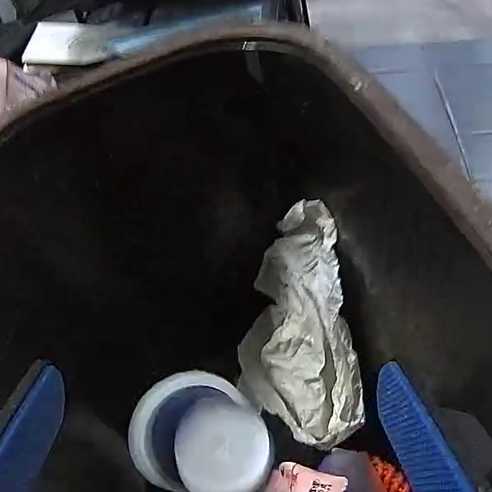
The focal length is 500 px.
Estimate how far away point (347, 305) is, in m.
0.32
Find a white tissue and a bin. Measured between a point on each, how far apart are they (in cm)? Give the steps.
White tissue: pixel (299, 364), depth ≈ 35.0 cm
Bin: pixel (99, 235), depth ≈ 31.2 cm
Difference in the image plane ≈ 16.2 cm
Depth difference = 35.0 − 31.2 = 3.8 cm
Total distance = √(difference in the image plane² + depth difference²) = √(16.2² + 3.8²) = 16.6 cm
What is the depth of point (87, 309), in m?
0.32
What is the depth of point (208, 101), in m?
0.28
